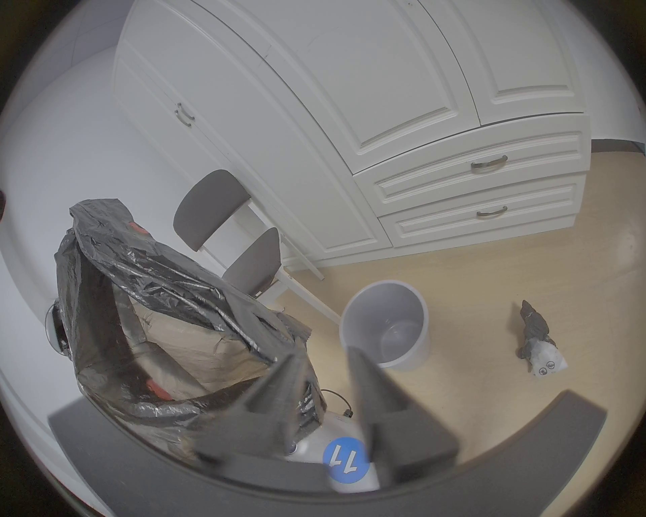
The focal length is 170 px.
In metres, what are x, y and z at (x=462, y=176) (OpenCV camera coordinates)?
(0.401, -0.236, 0.389)

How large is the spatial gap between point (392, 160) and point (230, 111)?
0.554m

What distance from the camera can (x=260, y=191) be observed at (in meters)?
0.712

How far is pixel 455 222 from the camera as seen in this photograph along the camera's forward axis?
52.4 centimetres

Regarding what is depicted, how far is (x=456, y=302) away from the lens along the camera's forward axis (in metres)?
0.498

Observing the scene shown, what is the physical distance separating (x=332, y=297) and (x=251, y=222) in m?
0.605

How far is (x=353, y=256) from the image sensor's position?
0.889 metres

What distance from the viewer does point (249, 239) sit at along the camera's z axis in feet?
3.497

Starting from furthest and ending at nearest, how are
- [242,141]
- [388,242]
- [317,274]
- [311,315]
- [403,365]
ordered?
[317,274]
[311,315]
[388,242]
[242,141]
[403,365]

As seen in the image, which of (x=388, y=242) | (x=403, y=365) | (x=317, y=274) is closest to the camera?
(x=403, y=365)

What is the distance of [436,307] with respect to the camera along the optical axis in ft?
1.752

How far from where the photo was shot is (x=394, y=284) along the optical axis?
17.35 inches

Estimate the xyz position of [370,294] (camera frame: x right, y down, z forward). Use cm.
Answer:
(14.1, 10.3, 49.2)

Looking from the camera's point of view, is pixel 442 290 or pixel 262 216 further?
pixel 262 216

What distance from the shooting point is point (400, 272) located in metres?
0.729

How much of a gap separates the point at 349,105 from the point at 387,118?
0.105m

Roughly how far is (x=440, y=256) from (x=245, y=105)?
0.909 m

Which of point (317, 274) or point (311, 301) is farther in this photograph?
point (317, 274)

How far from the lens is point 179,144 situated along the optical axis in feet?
1.920

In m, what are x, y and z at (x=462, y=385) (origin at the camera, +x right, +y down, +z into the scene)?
(0.392, 0.353, 0.336)

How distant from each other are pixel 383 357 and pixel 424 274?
1.191 feet

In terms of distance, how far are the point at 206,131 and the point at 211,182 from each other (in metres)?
0.215
